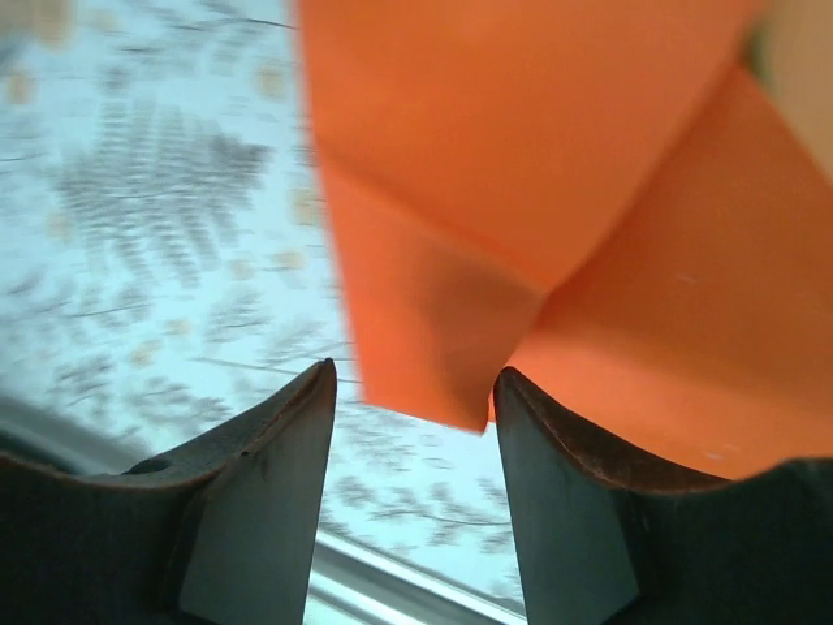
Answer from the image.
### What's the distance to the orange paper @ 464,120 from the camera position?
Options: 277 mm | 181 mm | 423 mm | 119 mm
181 mm

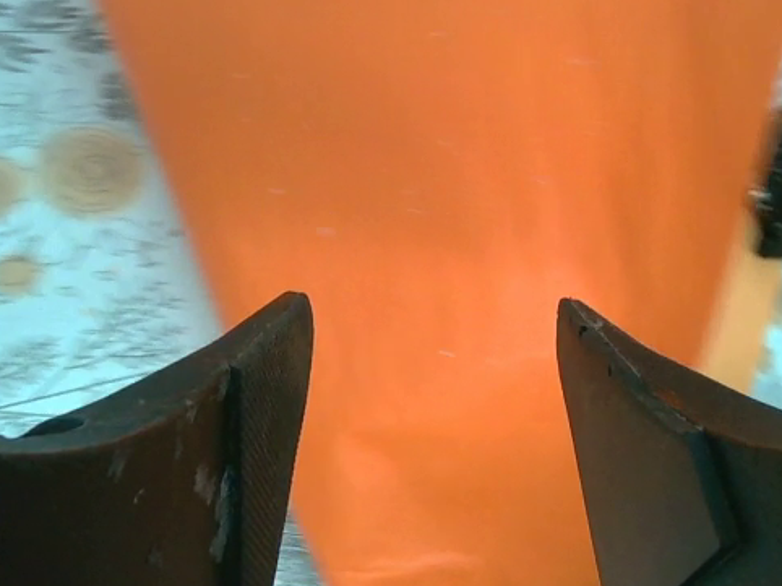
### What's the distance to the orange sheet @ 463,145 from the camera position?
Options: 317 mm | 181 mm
317 mm

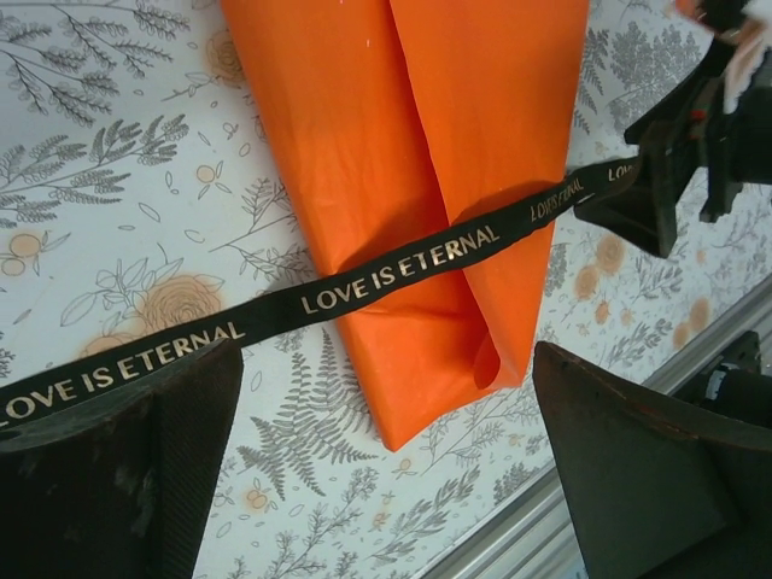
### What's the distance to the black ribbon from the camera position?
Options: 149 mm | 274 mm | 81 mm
274 mm

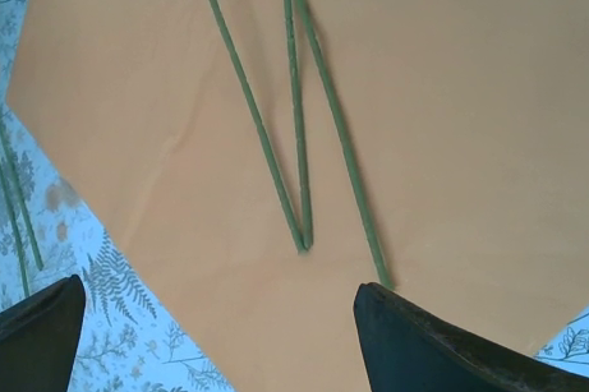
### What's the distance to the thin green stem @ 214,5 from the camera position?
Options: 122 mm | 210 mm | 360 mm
360 mm

